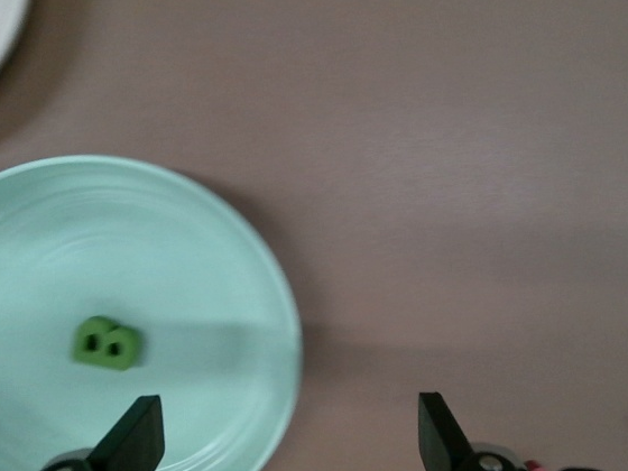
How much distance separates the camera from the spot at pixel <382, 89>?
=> 23.7 centimeters.
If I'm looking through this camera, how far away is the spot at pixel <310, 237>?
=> 24.2 centimeters.
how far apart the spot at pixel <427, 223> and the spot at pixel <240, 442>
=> 15.9 centimeters.
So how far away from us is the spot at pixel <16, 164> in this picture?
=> 22.7 centimeters.
